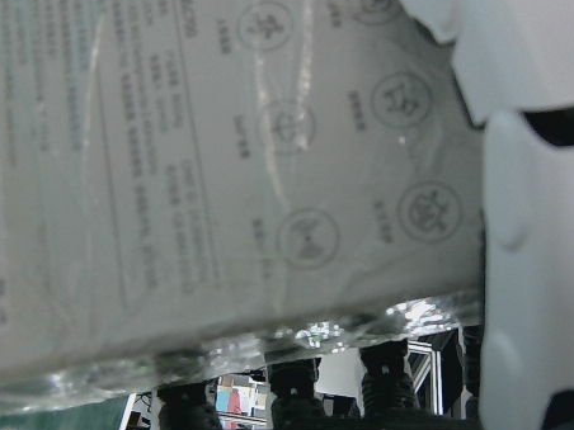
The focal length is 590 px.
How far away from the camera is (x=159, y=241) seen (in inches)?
4.75

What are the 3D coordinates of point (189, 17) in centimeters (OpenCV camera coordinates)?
(-2.1, -4.4, 13.4)

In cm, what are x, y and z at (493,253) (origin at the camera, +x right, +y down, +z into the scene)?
(3.2, 0.6, 8.8)

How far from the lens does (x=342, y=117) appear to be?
0.400 ft

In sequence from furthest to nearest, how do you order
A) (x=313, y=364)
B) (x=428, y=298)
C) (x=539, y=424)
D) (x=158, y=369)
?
(x=313, y=364) > (x=158, y=369) > (x=428, y=298) > (x=539, y=424)

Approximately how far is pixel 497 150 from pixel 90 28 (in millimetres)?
96

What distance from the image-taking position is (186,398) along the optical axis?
0.174 metres

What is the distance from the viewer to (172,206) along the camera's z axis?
12.2 centimetres

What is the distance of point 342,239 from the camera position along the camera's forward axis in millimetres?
115

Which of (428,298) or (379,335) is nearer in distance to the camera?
(428,298)

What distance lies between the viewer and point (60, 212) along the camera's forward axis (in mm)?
126

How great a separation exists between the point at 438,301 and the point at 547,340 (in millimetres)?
37

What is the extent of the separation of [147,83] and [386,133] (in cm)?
5.3

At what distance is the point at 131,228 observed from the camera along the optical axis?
0.402 feet

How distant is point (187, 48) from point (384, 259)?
6.3 centimetres

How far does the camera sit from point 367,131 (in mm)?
120

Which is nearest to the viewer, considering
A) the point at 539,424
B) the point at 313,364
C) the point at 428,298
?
the point at 539,424

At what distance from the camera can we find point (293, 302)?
0.114m

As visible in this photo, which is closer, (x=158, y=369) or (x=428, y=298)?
(x=428, y=298)

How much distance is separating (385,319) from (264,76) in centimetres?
5.7

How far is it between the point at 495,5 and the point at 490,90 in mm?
13

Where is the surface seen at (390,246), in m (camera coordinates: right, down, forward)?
(0.020, 0.006, 0.114)
